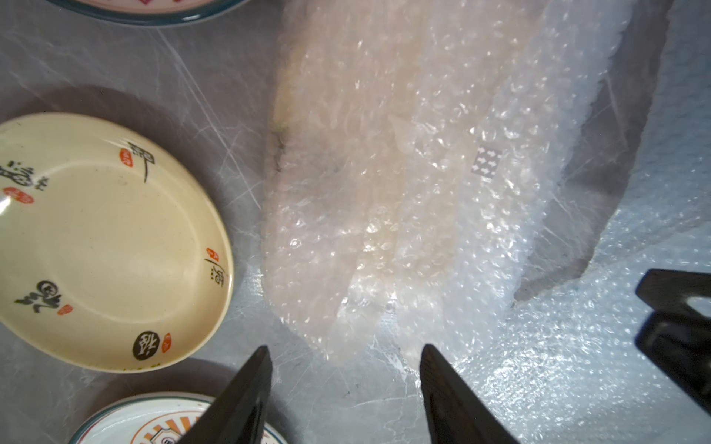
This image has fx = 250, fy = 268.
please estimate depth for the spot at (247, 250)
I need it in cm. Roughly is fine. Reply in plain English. I'd estimate 17cm.
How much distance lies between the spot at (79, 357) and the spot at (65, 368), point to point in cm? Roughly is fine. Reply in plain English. 4cm
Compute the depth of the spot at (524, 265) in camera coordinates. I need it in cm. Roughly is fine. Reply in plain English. Depth: 18cm.
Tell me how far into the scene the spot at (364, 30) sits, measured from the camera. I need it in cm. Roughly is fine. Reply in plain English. It's about 13cm away.
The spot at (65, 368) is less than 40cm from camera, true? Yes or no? yes
